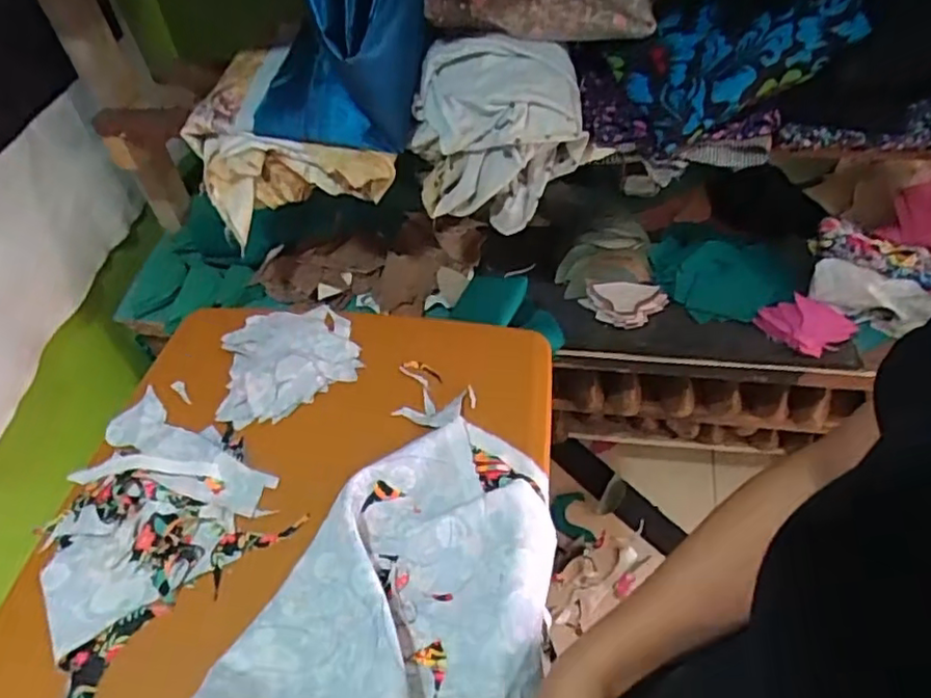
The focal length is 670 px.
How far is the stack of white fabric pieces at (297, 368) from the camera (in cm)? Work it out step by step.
Edges: (221, 347), (360, 347)
True size ≈ 16.1 cm
Size in the image = 360 − 221 = 139 px
Depth = focal length × true size ÷ size in the image = 670 × 16.1 ÷ 139 = 77.6 cm
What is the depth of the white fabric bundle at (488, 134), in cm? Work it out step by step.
Edges: (501, 34), (501, 234)
True size ≈ 22.8 cm
Size in the image = 234 − 34 = 200 px
Depth = focal length × true size ÷ size in the image = 670 × 22.8 ÷ 200 = 76.4 cm
